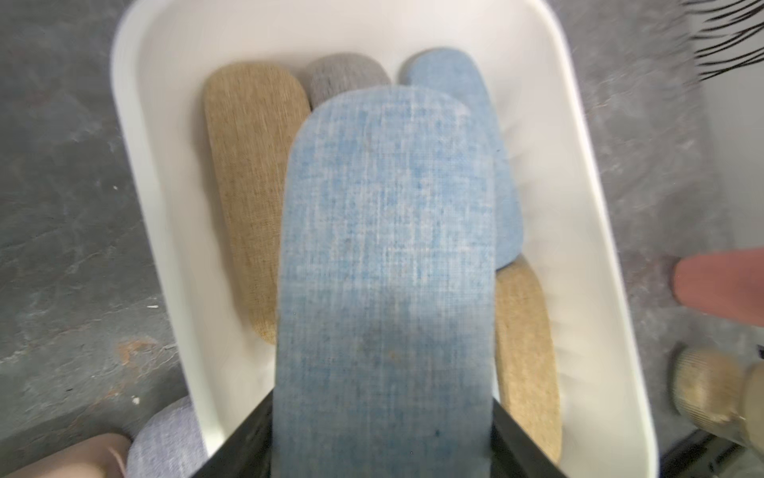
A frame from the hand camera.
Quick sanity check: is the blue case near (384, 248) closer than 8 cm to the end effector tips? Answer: Yes.
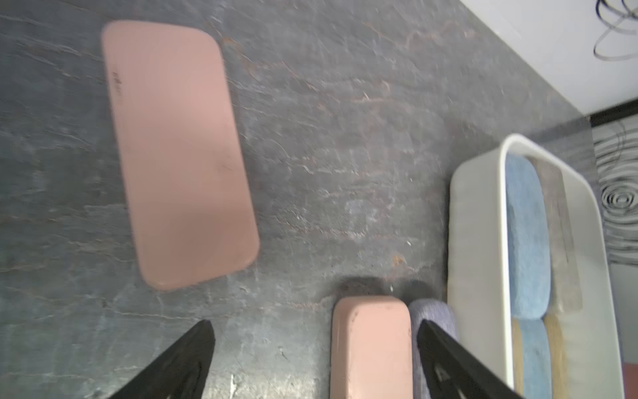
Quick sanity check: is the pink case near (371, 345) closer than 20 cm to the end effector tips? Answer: Yes.
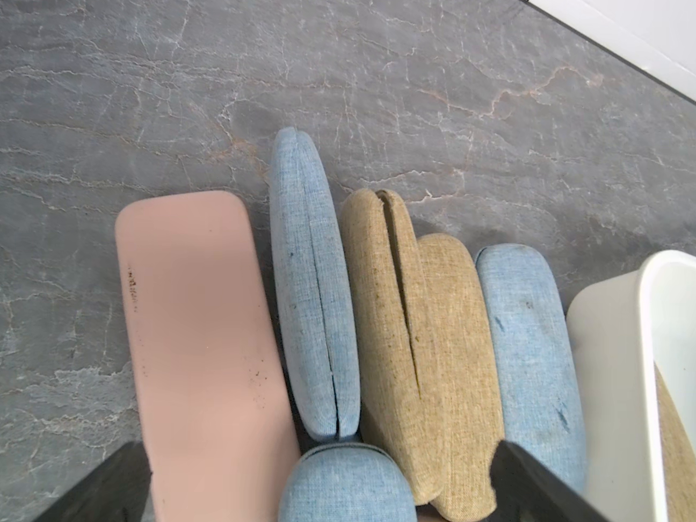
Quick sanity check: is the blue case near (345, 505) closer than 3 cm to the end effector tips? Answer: No.
